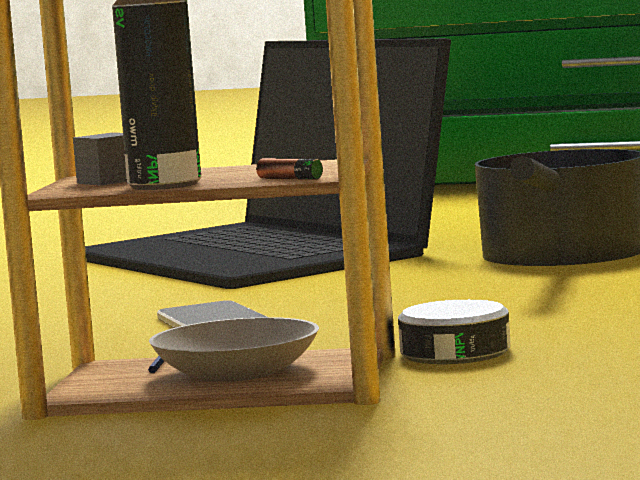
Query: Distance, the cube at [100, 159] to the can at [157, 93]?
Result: 0.09 m.
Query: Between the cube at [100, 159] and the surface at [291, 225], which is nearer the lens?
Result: The cube at [100, 159].
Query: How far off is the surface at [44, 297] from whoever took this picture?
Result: 1.90 m.
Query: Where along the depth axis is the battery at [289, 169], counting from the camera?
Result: 1.35 m.
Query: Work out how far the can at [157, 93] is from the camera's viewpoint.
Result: 1.34 m.
